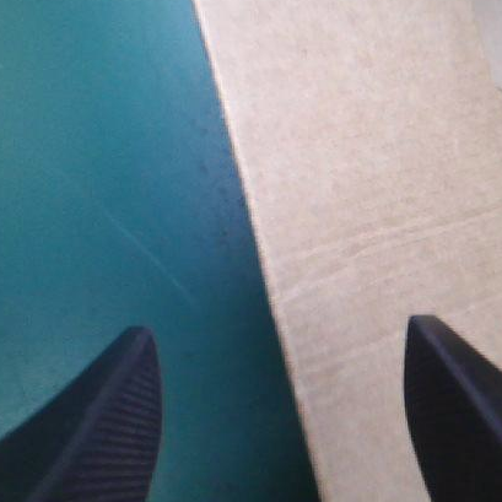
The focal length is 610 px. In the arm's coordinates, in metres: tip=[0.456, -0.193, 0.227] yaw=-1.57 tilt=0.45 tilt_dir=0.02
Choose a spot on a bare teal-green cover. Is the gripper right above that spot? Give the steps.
Bare teal-green cover: pixel (34, 127)
Going straight down, the gripper lands at: (282, 307)
Gap right in the image ≈ -0.109 m
Gap up in the image ≈ 0.083 m
Image right, in the arm's axes = (cos(yaw), sin(yaw)) = (cos(-1.57), sin(-1.57)) = (0.001, -1.000)
Image up, in the arm's axes = (-sin(yaw), cos(yaw)) = (1.000, 0.001)
Move = gap right × image right + gap up × image up = -0.109 × (0.001, -1.000) + 0.083 × (1.000, 0.001) = (0.083, 0.109) m
Target = tip + move = (0.456, -0.193) + (0.083, 0.109) = (0.539, -0.084) m
Distance to move = √(0.083² + 0.109²) = 0.137 m
Lined up (within 0.02 m)? 0.137 ≥ 0.02, so no
